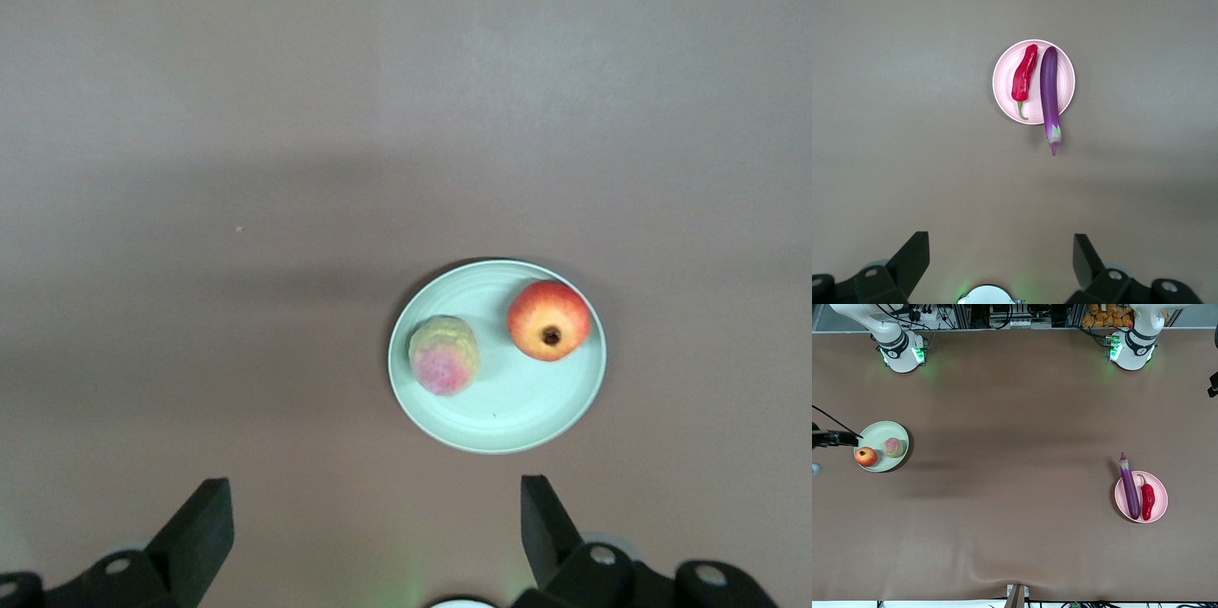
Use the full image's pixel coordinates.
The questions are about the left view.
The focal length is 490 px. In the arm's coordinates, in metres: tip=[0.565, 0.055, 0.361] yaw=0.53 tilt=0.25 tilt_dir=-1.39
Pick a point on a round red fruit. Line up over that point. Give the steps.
Round red fruit: pixel (550, 322)
Going straight down, the gripper lands at: (425, 243)
Offset right in the image ≈ 0.116 m
Offset up in the image ≈ -0.053 m
Image right, in the arm's axes = (cos(yaw), sin(yaw)) = (cos(0.53), sin(0.53)) = (0.863, 0.506)
Image up, in the arm's axes = (-sin(yaw), cos(yaw)) = (-0.506, 0.863)
Move = offset right * image right + offset up * image up = 0.116 * (0.863, 0.506) + (-0.053) * (-0.506, 0.863) = (0.127, 0.013) m
New position = tip + move = (0.565, 0.055) + (0.127, 0.013) = (0.692, 0.068) m
Length of the move = sqrt(0.127^2 + 0.013^2) = 0.128 m
Lined up before moving (within 0.02 m)? 0.128 >= 0.02, so no
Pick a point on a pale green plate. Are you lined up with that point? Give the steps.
Pale green plate: pixel (507, 405)
Going straight down, the gripper lands at: (425, 243)
Offset right in the image ≈ 0.096 m
Offset up in the image ≈ -0.187 m
Image right, in the arm's axes = (cos(yaw), sin(yaw)) = (cos(0.53), sin(0.53)) = (0.863, 0.506)
Image up, in the arm's axes = (-sin(yaw), cos(yaw)) = (-0.506, 0.863)
Move = offset right * image right + offset up * image up = 0.096 * (0.863, 0.506) + (-0.187) * (-0.506, 0.863) = (0.177, -0.113) m
New position = tip + move = (0.565, 0.055) + (0.177, -0.113) = (0.742, -0.058) m
Length of the move = sqrt(0.177^2 + (-0.113)^2) = 0.210 m
Lined up (within 0.02 m)? 0.210 >= 0.02, so no
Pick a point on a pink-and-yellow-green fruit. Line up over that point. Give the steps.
Pink-and-yellow-green fruit: pixel (441, 356)
Going straight down, the gripper lands at: (425, 243)
Offset right in the image ≈ 0.020 m
Offset up in the image ≈ -0.098 m
Image right, in the arm's axes = (cos(yaw), sin(yaw)) = (cos(0.53), sin(0.53)) = (0.863, 0.506)
Image up, in the arm's axes = (-sin(yaw), cos(yaw)) = (-0.506, 0.863)
Move = offset right * image right + offset up * image up = 0.020 * (0.863, 0.506) + (-0.098) * (-0.506, 0.863) = (0.067, -0.074) m
New position = tip + move = (0.565, 0.055) + (0.067, -0.074) = (0.632, -0.019) m
Length of the move = sqrt(0.067^2 + (-0.074)^2) = 0.100 m
Lined up before moving (within 0.02 m)? 0.100 >= 0.02, so no
